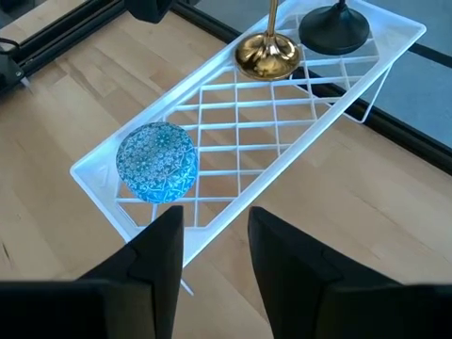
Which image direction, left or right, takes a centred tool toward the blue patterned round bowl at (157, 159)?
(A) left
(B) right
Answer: A
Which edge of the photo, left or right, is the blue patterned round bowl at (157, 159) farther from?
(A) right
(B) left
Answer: A
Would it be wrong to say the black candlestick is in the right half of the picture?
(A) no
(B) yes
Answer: A
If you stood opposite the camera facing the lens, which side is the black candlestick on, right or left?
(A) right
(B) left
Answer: B
